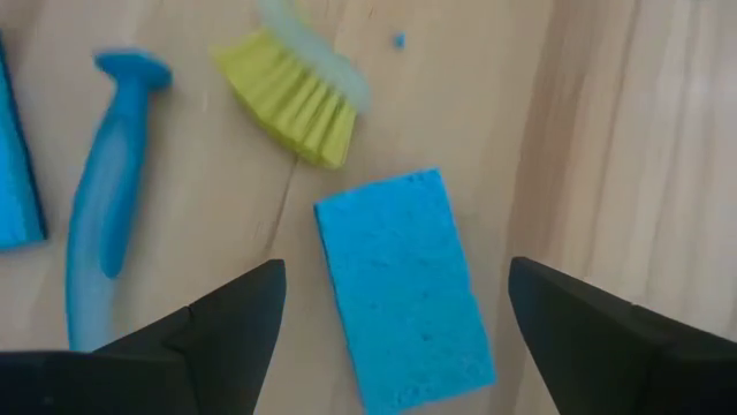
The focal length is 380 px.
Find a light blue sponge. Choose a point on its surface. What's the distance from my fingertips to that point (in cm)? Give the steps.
Where the fingertips would meet: pixel (401, 273), depth ≈ 10.9 cm
Light blue sponge: pixel (404, 288), depth ≈ 16.9 cm
Forward = object depth - fingertip depth = 16.9 - 10.9 = 6.0 cm
Right of the fingertips ≈ 0.7 cm
Down from the fingertips ≈ 1.7 cm
Straight-line distance = √(forward² + right² + down²) = √(6.0² + 0.7² + 1.7²) = 6.3 cm
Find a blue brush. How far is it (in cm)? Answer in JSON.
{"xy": [109, 208], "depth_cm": 15.2}
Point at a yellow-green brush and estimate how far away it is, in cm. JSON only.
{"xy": [298, 99], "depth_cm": 15.5}
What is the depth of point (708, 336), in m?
0.063
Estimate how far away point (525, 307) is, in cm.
9.7
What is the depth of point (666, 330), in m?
0.064
